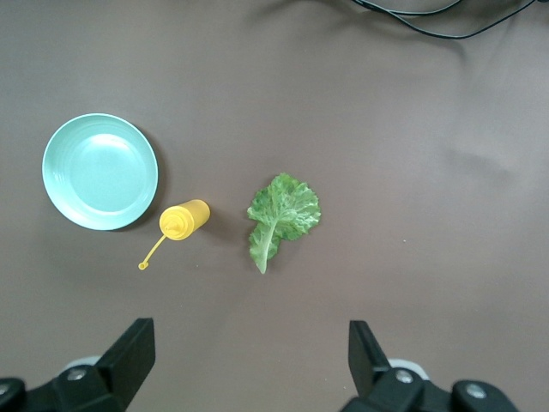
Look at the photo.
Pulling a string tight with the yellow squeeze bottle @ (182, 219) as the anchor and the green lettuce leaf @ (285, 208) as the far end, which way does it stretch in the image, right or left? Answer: right
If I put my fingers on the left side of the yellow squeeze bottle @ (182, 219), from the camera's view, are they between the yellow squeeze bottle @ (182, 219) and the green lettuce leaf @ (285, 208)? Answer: no
